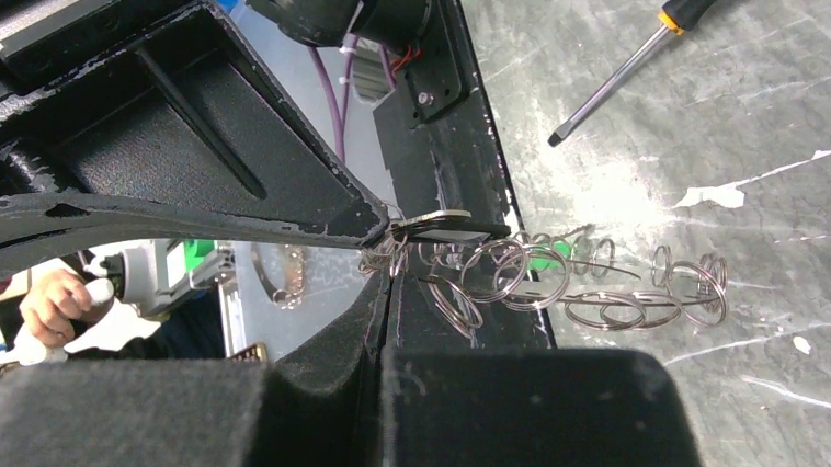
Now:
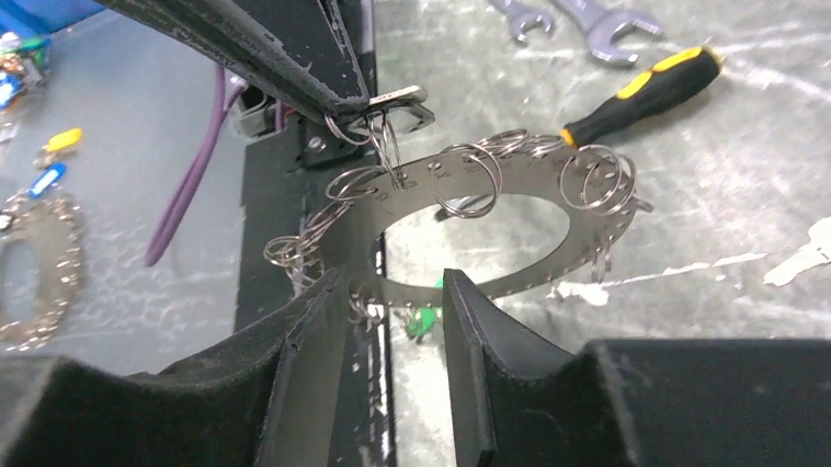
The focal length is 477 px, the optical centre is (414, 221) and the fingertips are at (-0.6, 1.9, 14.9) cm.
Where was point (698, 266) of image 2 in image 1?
out of view
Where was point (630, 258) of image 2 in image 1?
[768, 146]
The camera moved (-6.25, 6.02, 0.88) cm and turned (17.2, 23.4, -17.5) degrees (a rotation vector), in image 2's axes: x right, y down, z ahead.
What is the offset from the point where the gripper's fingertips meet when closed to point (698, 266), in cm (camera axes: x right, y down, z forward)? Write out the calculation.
Match in image 1: out of view, so can't triangulate
Depth by eye ≈ 26.1 cm
Right of the camera ≈ 15.7 cm
Down from the camera ≈ 2.5 cm
From the fingertips = (right, down, depth) - fingertips = (15.7, 2.5, 26.1) - (-0.6, 1.9, 14.9) = (16.3, 0.6, 11.2) cm
Between the fingers? no
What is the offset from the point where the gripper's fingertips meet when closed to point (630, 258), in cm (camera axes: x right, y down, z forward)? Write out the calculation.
Match in image 1: (768, 146)
Lens distortion: small
With the camera's turn undone = (768, 146) rotated by (-17.2, -23.4, 17.5) degrees = (517, 357)
Shift in x = 517 - 630 = -113 px
Pixels from centre = 517 - 414 = 103 px
Depth = (focal length * move right - pixels from centre * move ahead) / shift = (477 * (-6.25) - 103 * 0.88) / (-113) = (-2981.25 - 90.64) / (-113) = -3071.89 / (-113) = 27.2 cm
Right of the camera = (x - centre x) * depth / focal length = (630 - 414) * 27.2 / 477 = 12.3 cm
Down from the camera = (y - centre y) * depth / focal length = (258 - 221) * 27.2 / 477 = 2.1 cm
From the fingertips = (right, down, depth) - fingertips = (12.3, 2.1, 27.2) - (-0.6, 1.9, 14.9) = (12.9, 0.2, 12.3) cm
Between the fingers? no
